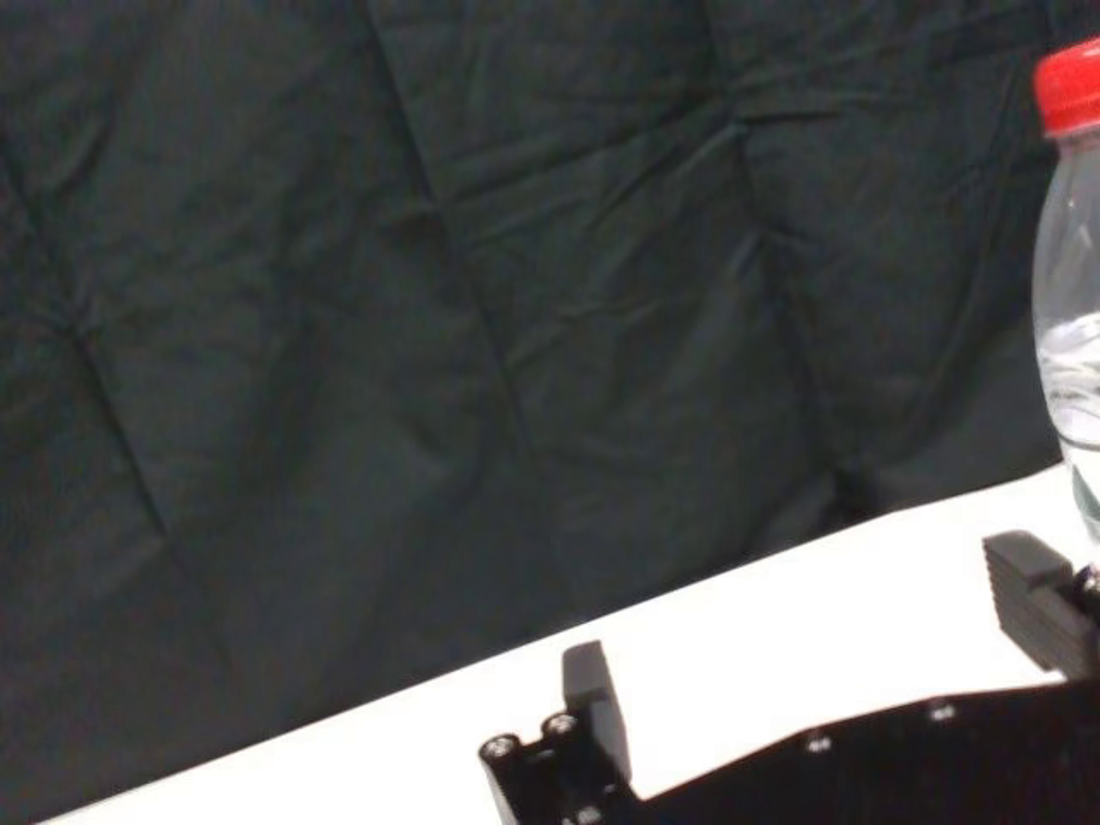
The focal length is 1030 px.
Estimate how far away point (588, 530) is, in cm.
61.4
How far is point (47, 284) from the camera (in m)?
0.527
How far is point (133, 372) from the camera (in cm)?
54.4
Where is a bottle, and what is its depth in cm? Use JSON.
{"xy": [1068, 76], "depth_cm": 26.6}
